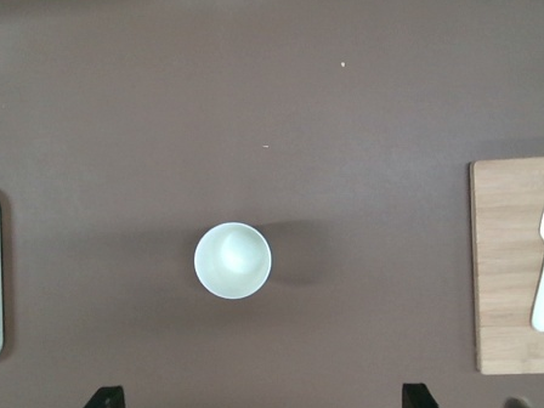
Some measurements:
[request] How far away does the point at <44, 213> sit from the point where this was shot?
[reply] About 0.573 metres.
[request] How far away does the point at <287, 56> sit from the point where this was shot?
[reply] About 0.539 metres.
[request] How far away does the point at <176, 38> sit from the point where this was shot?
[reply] About 0.553 metres.
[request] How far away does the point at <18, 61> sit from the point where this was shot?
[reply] About 0.574 metres.
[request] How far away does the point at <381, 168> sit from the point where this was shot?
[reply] About 0.528 metres.
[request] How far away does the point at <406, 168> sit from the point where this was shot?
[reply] About 0.525 metres.
